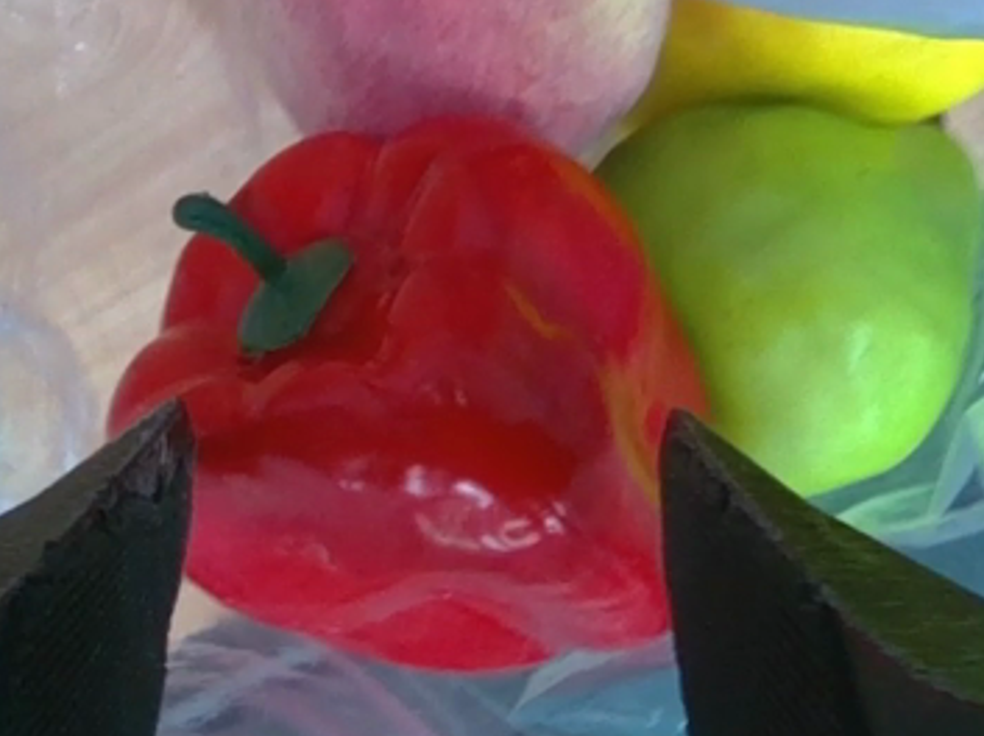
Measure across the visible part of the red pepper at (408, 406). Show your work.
Physical size ~ 7.3 cm
Edge pixels: (368, 653), (455, 119)
Size in the image = sqrt((455 - 368)**2 + (653 - 119)**2) = 541 px
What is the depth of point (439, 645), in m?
0.16
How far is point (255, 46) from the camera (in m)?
0.25
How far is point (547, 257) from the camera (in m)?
0.16
